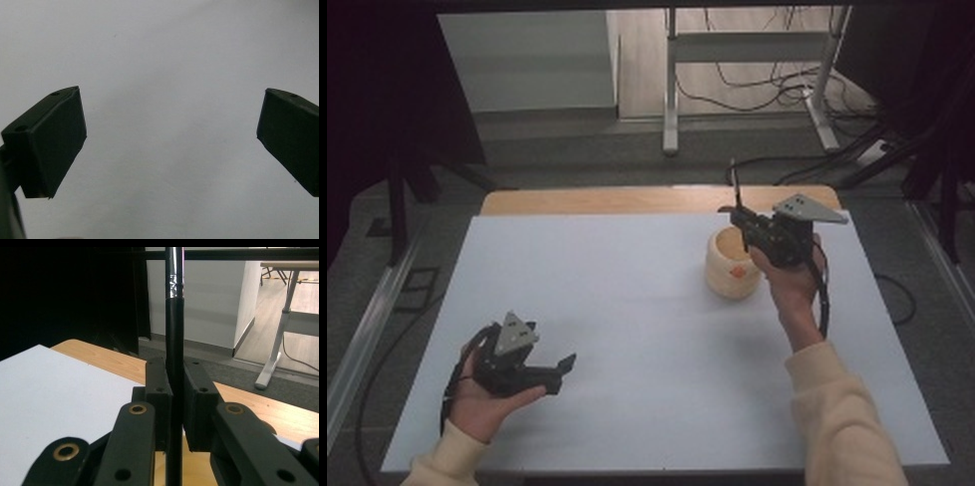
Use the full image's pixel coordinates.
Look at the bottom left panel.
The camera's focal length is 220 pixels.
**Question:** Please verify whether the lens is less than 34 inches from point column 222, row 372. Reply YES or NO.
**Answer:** NO

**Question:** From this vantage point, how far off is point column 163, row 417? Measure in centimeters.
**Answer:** Roughly 7.9 centimeters from the viewpoint.

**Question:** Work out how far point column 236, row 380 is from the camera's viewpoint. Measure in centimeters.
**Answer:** 146.8 centimeters from the camera.

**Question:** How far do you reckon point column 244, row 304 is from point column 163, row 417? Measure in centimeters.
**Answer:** I'd say 174.6 centimeters.

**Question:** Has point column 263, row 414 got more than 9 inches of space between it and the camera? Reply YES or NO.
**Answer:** YES

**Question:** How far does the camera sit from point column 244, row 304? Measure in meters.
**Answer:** 1.633 meters.

